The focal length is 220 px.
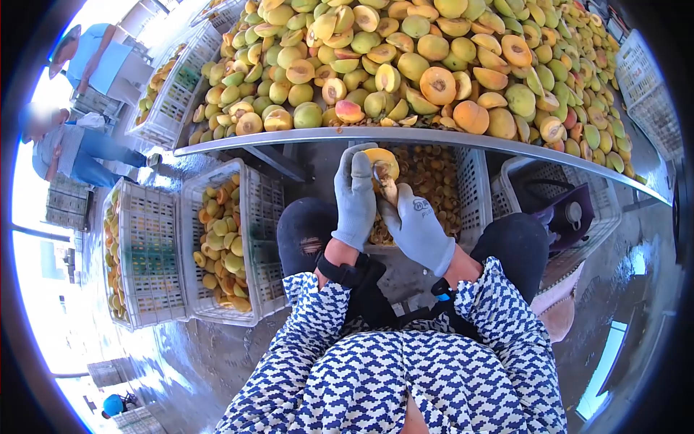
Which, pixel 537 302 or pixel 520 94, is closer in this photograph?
pixel 520 94

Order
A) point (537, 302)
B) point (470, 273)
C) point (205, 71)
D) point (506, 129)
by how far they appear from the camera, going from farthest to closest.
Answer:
point (205, 71) > point (537, 302) > point (506, 129) > point (470, 273)

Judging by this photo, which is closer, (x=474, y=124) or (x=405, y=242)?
(x=405, y=242)

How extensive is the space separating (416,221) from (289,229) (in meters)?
0.20

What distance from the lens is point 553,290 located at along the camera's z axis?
0.38 metres

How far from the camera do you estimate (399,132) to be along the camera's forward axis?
0.35m

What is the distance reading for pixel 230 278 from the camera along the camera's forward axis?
0.67m

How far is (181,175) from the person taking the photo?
1016 mm

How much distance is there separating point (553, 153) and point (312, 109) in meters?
0.50

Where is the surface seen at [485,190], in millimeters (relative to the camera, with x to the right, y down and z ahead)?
(317, -57, 458)

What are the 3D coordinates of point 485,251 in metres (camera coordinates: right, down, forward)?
(0.215, 0.061, 0.310)

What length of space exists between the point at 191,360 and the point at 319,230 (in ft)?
4.24

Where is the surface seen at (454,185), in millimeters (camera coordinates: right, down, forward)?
(348, -97, 699)

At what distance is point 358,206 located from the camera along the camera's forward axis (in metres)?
0.28

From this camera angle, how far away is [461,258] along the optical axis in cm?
26.0

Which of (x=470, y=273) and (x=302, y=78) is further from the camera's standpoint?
(x=302, y=78)

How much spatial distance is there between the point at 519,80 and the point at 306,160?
0.76 meters

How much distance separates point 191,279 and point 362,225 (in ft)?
2.35

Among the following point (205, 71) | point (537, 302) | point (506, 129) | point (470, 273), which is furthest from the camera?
point (205, 71)

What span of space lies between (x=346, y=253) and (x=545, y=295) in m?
0.55

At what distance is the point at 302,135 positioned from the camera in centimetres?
39.3

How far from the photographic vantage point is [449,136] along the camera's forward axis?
0.33 m

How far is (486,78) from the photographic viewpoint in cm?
28.6
